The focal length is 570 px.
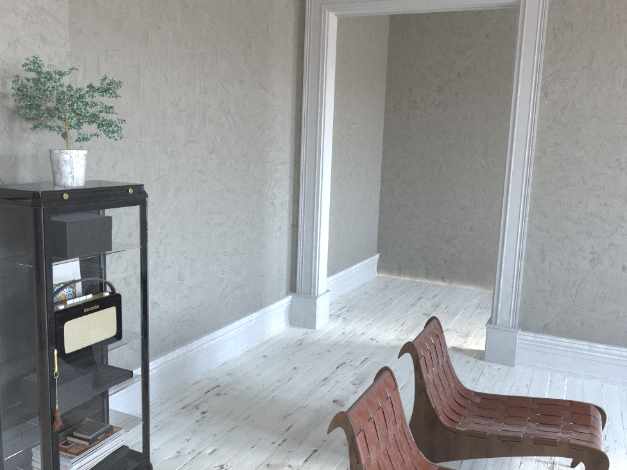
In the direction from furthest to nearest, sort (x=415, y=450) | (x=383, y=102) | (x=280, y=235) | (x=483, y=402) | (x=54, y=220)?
(x=383, y=102), (x=280, y=235), (x=483, y=402), (x=415, y=450), (x=54, y=220)

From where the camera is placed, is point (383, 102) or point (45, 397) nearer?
point (45, 397)

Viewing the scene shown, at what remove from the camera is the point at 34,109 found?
93.6 inches

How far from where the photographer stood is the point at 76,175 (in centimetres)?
231

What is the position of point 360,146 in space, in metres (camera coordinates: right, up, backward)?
(0.54, 1.01, -6.48)

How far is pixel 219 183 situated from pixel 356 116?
2646 millimetres

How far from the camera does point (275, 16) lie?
455cm

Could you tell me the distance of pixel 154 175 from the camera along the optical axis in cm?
349

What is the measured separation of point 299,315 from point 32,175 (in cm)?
307

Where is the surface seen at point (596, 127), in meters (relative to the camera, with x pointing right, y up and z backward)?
(2.02, 0.77, -3.99)

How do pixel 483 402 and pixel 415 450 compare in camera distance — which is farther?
pixel 483 402

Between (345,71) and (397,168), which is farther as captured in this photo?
(397,168)

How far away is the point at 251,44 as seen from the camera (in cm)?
429

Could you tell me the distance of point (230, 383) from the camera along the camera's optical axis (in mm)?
3969

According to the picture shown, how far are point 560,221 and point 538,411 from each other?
1749 millimetres

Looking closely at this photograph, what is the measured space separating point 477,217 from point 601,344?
280 centimetres

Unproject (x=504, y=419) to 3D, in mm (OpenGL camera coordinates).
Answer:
(983, -950, -2899)

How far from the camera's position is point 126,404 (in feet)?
8.47

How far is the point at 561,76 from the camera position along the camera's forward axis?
404 centimetres

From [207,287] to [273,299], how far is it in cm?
100

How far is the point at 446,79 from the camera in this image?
6685 millimetres

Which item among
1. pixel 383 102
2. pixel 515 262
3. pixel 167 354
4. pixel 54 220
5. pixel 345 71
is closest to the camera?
pixel 54 220

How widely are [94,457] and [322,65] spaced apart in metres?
3.52
